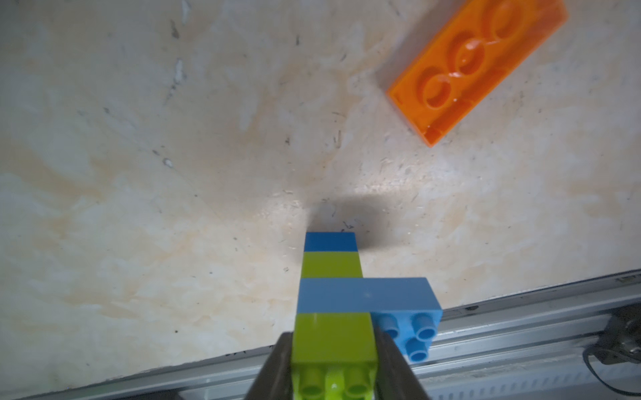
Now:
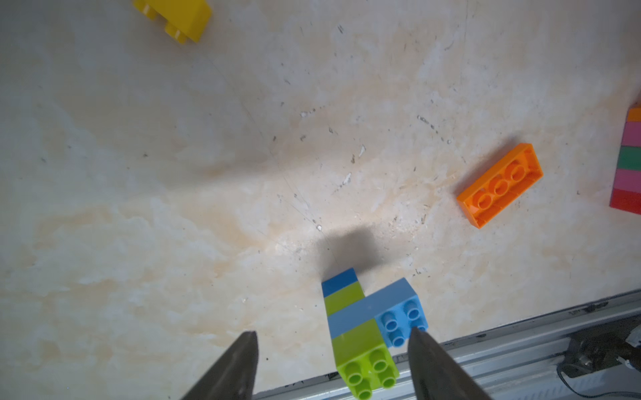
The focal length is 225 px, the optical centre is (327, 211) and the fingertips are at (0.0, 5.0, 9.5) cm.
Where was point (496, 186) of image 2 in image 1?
[461, 56]
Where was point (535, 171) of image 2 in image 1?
[549, 12]
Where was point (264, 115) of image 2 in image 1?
out of view
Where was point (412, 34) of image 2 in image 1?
out of view
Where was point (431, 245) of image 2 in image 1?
[360, 183]
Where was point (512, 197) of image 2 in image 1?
[498, 78]
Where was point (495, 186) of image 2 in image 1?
[457, 57]
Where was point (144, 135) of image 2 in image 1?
out of view
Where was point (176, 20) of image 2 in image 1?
out of view
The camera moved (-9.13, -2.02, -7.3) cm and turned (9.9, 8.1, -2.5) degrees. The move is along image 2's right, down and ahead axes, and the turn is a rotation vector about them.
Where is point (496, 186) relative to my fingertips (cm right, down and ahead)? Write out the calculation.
In image 1: (461, 56)
Lens distortion: small
Corrected for the turn = (461, 56) rotated by (-9.9, -8.1, 2.5) degrees = (416, 120)
Parallax in x = 416 - 496 = -80 px
Pixels from centre = 416 - 327 = 89 px
Depth = (focal length * move right - pixels from centre * move ahead) / parallax = (225 * (-9.13) - 89 * (-7.3)) / (-80) = (-2054.25 - (-649.7)) / (-80) = -1404.55 / (-80) = 17.6 cm
Right of the camera = (x - centre x) * depth / focal length = (496 - 327) * 17.6 / 225 = 13.2 cm
Down from the camera = (y - centre y) * depth / focal length = (186 - 211) * 17.6 / 225 = -2.0 cm
Offset = (right, down, depth) - fingertips = (13.2, -2.0, 17.6) - (0.0, 5.0, 9.5) = (13.2, -7.0, 8.1) cm
Would the fingertips close on that exact spot? no
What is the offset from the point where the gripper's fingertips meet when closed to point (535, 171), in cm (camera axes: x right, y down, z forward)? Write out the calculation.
In image 1: (549, 12)
Lens distortion: small
Corrected for the turn = (549, 12) rotated by (-9.9, -8.1, 2.5) degrees = (480, 96)
Parallax in y = 96 - 171 = -75 px
Pixels from centre = 96 - 211 = -115 px
Depth = (focal length * move down - pixels from centre * move ahead) / parallax = (225 * (-2.02) - (-115) * (-7.3)) / (-75) = (-454.5 - 839.5) / (-75) = -1294 / (-75) = 17.3 cm
Right of the camera = (x - centre x) * depth / focal length = (535 - 327) * 17.3 / 225 = 16.0 cm
Down from the camera = (y - centre y) * depth / focal length = (171 - 211) * 17.3 / 225 = -3.1 cm
Offset = (right, down, depth) - fingertips = (16.0, -3.1, 17.3) - (0.0, 5.0, 9.5) = (16.0, -8.1, 7.8) cm
Would the fingertips close on that exact spot? no
